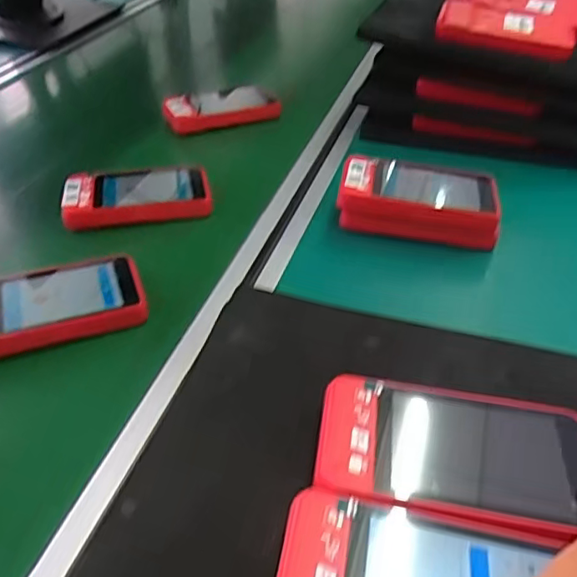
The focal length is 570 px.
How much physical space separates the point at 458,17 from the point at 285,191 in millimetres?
223

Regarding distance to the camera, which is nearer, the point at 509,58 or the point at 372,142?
the point at 509,58

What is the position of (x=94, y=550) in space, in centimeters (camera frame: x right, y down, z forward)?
(-8.0, 10.8, 23.7)

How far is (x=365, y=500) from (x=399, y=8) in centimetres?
50.5

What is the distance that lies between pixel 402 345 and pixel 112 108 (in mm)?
958

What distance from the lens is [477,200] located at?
0.49 m

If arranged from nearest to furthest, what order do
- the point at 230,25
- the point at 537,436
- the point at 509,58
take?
1. the point at 537,436
2. the point at 509,58
3. the point at 230,25

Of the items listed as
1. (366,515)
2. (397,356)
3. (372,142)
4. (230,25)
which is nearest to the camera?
(366,515)

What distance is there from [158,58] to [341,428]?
106.7cm

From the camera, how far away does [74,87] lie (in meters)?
0.99

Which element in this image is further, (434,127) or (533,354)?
(434,127)

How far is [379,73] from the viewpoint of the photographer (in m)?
0.56

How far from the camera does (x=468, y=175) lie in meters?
0.48

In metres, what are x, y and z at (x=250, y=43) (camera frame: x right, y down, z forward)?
(-0.103, -0.655, 1.512)

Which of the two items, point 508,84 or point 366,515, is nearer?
point 366,515

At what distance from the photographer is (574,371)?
1.064 ft

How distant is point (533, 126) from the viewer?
0.54 metres

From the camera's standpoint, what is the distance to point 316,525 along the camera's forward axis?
229 mm

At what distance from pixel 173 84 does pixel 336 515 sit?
113.9 centimetres

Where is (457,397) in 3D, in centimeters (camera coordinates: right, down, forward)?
(8.1, 5.3, 28.1)

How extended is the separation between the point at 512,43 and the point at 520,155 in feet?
0.34

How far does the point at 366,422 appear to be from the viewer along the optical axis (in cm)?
26.7

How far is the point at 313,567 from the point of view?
0.712 feet
